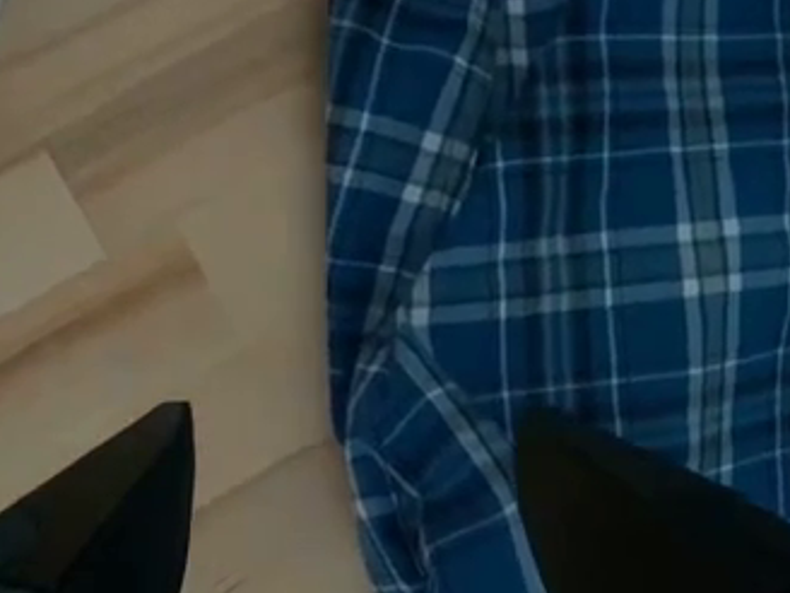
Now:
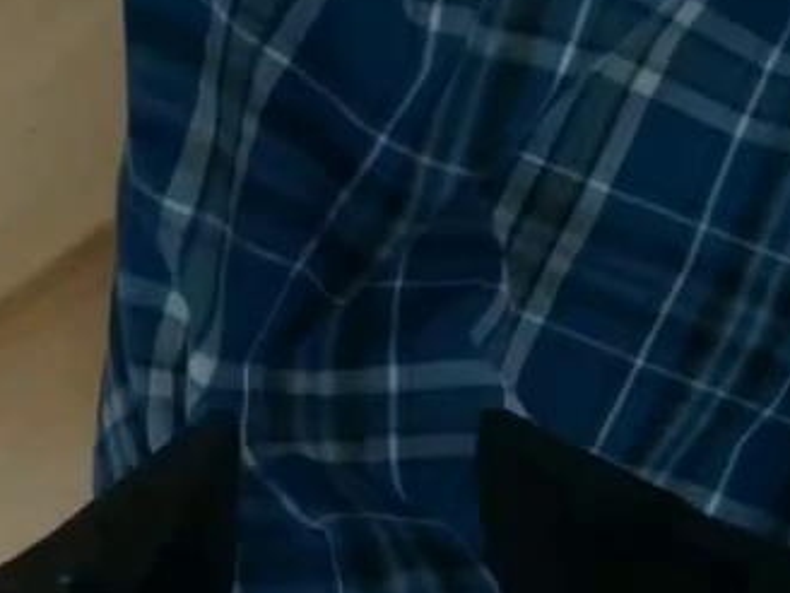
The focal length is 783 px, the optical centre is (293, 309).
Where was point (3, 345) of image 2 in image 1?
out of view
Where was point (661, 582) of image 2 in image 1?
on the gripper
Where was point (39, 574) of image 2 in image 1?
on the gripper
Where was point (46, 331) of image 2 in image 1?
out of view
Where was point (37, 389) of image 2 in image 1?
out of view
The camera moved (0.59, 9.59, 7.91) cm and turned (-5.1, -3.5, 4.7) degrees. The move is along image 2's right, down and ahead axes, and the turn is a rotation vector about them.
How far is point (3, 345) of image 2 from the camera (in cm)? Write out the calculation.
In image 1: out of view, so can't triangulate
Estimated depth ≈ 21.4 cm
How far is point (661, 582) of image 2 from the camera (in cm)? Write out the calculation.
In image 1: it moves with the camera, so can't triangulate
Estimated depth ≈ 6.0 cm
